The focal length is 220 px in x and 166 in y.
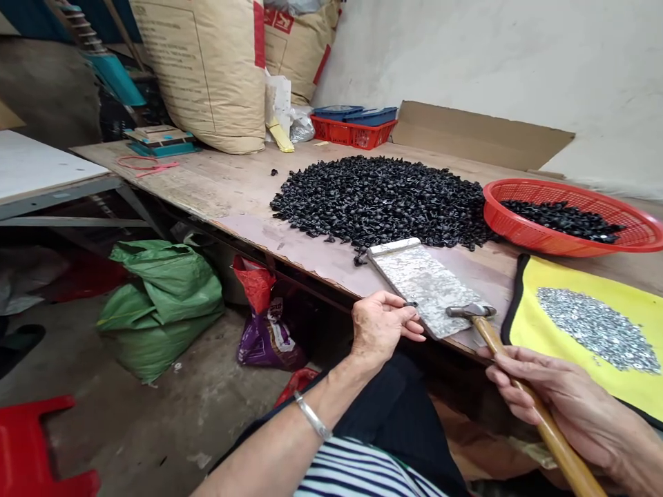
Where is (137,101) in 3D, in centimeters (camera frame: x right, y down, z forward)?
(-55.5, -55.7, 61.5)

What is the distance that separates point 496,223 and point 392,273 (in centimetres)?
28.4

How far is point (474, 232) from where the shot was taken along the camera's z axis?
47.8cm

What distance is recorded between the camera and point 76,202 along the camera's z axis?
1061 millimetres

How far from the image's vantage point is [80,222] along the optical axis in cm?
65.5

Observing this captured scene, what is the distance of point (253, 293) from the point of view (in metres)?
0.554

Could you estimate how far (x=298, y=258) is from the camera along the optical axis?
1.301 ft

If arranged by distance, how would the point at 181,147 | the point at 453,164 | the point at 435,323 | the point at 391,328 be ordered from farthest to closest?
the point at 453,164, the point at 181,147, the point at 435,323, the point at 391,328

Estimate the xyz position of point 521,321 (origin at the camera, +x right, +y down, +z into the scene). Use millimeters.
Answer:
(278, 142, 322)

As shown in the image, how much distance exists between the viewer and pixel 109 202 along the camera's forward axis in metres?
1.109

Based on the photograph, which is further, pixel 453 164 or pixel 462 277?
pixel 453 164

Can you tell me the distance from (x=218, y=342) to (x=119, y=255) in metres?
0.597

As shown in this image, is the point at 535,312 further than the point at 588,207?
No

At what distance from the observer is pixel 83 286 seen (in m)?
1.184

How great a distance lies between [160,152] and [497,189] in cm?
101.2

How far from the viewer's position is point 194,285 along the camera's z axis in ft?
2.334

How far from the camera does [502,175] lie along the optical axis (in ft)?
2.623

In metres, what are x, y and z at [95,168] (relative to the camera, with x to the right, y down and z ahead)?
(-0.659, -0.294, 0.603)

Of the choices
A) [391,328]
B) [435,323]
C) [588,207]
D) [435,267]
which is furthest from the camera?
[588,207]

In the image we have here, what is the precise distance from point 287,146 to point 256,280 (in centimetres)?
67.8

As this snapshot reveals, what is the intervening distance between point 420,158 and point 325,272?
2.619ft

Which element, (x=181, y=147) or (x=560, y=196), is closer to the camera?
(x=560, y=196)

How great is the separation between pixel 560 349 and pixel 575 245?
22.5cm
